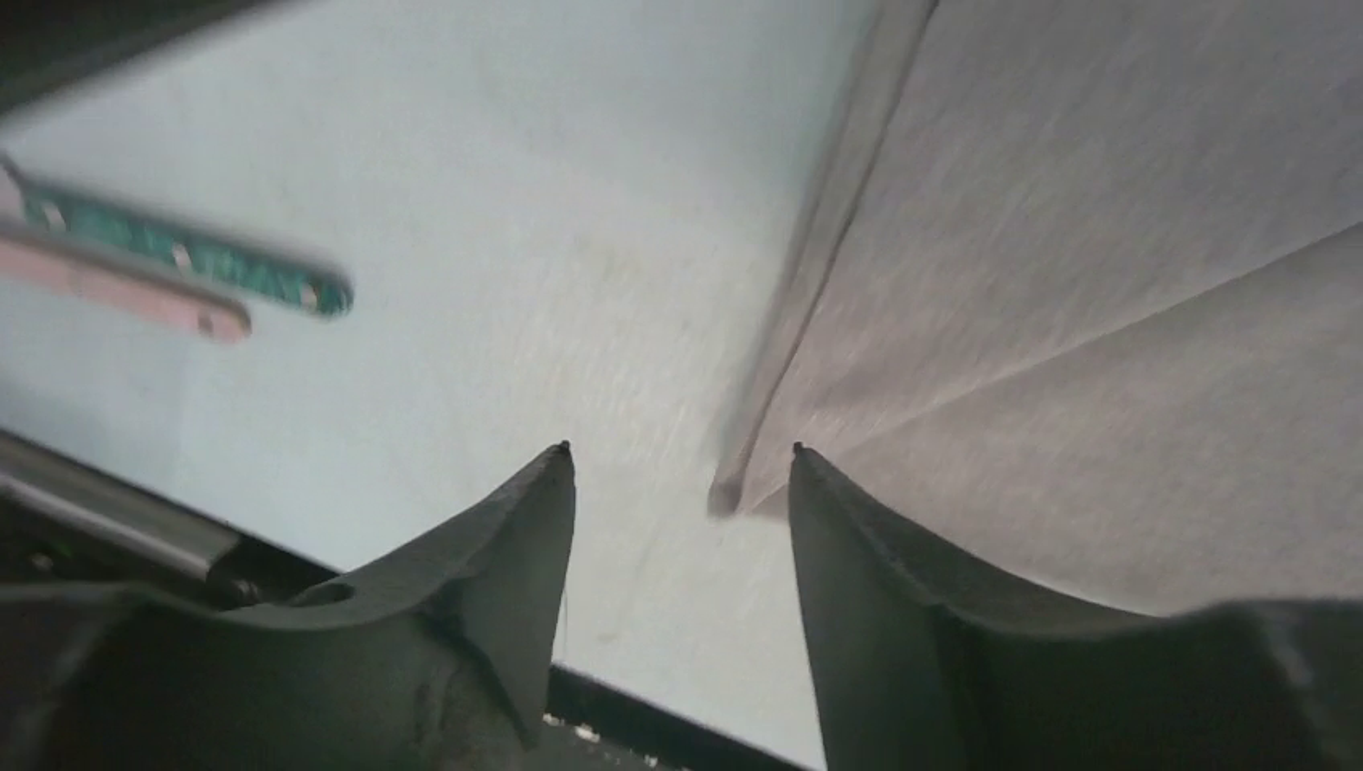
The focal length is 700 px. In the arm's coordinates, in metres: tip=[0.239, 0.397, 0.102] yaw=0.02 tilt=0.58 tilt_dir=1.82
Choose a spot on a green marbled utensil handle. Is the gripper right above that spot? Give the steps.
Green marbled utensil handle: at (102, 224)
Going straight down, the gripper lands at: (720, 349)
Error right in the image ~ -0.216 m
Error up in the image ~ 0.038 m
Image right, in the arm's axes = (cos(yaw), sin(yaw)) = (cos(0.02), sin(0.02)) = (1.000, 0.020)
Image up, in the arm's axes = (-sin(yaw), cos(yaw)) = (-0.020, 1.000)
Move = error right * image right + error up * image up = -0.216 * (1.000, 0.020) + 0.038 * (-0.020, 1.000) = (-0.217, 0.034) m
New position = tip + move = (0.239, 0.397) + (-0.217, 0.034) = (0.022, 0.431) m
Distance to move = sqrt((-0.217)**2 + 0.034**2) = 0.220 m
Lined up (within 0.02 m)? 0.220 >= 0.02, so no
